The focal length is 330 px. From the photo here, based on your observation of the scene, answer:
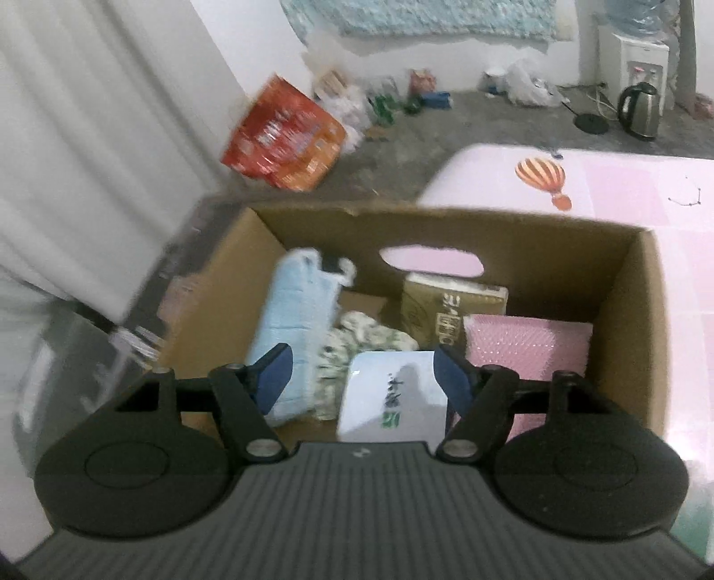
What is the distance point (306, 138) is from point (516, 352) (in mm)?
1245

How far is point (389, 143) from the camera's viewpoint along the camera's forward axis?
134.3 centimetres

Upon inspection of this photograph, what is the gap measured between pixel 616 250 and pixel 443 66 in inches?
61.46

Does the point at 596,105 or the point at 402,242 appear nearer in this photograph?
the point at 402,242

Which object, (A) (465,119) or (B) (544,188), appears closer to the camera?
(B) (544,188)

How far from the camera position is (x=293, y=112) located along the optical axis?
1.179 meters

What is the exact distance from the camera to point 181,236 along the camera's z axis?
635 mm

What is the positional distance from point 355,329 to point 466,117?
1331 millimetres

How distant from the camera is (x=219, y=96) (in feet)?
3.568

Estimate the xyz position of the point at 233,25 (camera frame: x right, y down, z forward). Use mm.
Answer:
(-507, -976, 982)

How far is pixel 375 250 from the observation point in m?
0.240

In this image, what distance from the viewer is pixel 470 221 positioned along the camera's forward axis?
0.635ft

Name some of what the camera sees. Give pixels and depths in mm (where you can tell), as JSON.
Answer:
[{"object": "ribbed pink pack", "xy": [527, 339], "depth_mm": 193}, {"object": "red bag", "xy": [286, 138], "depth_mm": 1214}, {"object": "cardboard box", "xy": [527, 232], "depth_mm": 180}, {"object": "kettle", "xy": [639, 112]}, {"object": "nubbly green-white cloth", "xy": [353, 344]}, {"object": "quilted blue towel", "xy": [295, 321], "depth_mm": 234}]

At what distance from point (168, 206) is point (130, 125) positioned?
37.5 centimetres

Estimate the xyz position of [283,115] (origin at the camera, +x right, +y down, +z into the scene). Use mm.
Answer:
(-300, -603, 1166)

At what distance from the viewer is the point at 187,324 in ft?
0.701

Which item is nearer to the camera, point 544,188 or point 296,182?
point 544,188

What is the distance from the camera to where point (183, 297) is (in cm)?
50.9
